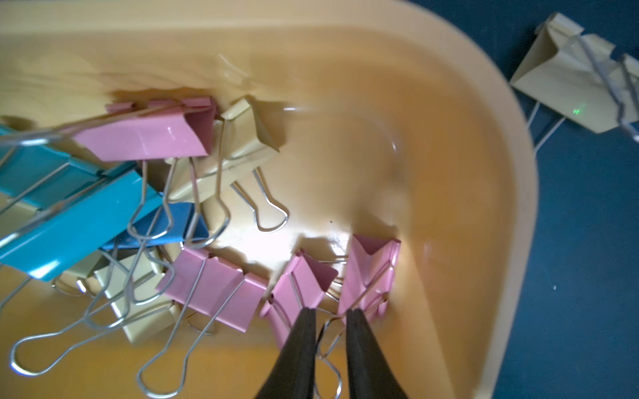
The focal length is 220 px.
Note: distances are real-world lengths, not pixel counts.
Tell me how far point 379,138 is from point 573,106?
91mm

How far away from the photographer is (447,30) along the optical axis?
4.6cm

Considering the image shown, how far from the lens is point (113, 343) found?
139 mm

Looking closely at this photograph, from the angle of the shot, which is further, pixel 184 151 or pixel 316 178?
pixel 316 178

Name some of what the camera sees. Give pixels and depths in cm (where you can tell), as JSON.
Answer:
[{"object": "pink binder clip", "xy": [369, 272], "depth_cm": 12.0}, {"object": "box wall", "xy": [449, 172]}]

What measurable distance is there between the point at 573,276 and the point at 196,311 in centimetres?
24.0

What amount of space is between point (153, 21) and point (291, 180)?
0.083 metres

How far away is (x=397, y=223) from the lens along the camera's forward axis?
12.6 centimetres

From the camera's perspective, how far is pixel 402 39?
0.164ft

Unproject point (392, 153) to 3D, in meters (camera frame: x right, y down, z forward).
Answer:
(0.036, -0.021, 0.117)

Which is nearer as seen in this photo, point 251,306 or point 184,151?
point 184,151

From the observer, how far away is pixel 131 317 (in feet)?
0.446

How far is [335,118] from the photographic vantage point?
0.375ft

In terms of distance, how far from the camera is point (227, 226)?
132 millimetres

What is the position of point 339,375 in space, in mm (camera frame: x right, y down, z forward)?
(9, 94, 125)

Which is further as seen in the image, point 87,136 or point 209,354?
point 209,354

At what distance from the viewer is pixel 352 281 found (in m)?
0.125

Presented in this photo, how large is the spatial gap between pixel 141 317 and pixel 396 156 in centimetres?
17.4
